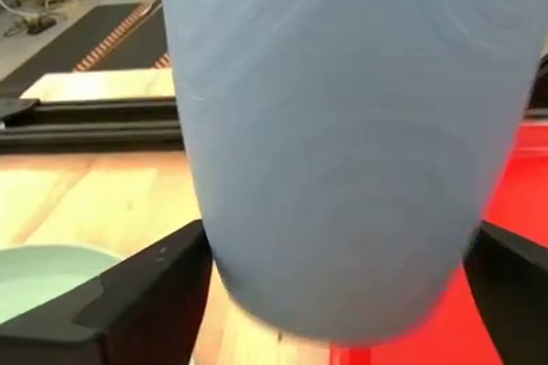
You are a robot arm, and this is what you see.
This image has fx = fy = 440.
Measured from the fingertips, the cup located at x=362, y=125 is 1.9 in away.
